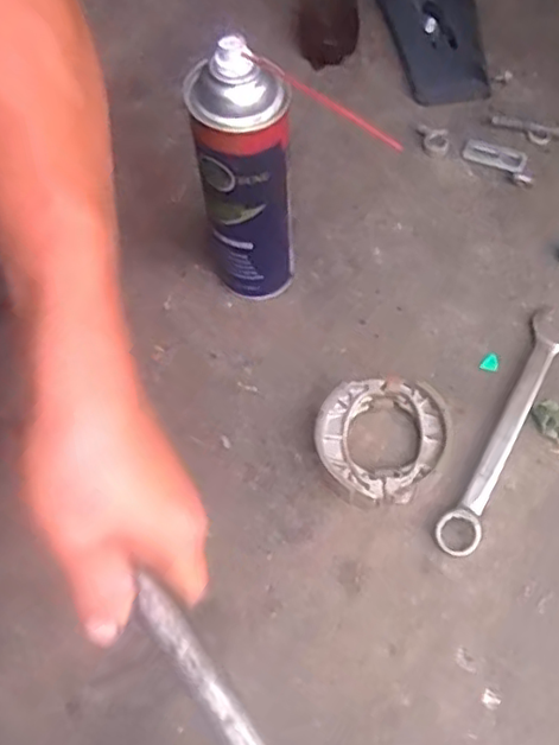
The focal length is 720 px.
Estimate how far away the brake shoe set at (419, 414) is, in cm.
55.1
